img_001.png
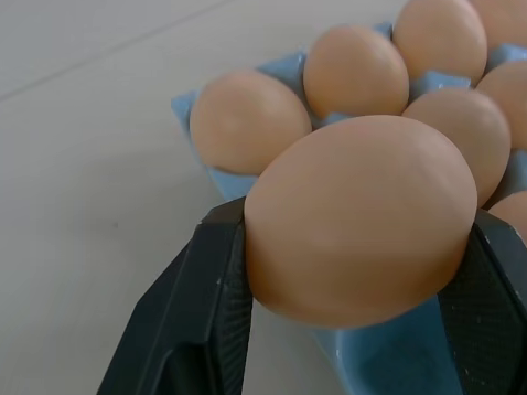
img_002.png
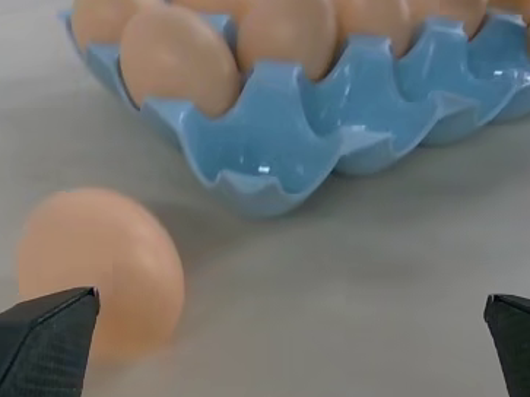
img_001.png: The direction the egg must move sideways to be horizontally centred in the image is left.
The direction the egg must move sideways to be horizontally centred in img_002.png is right.
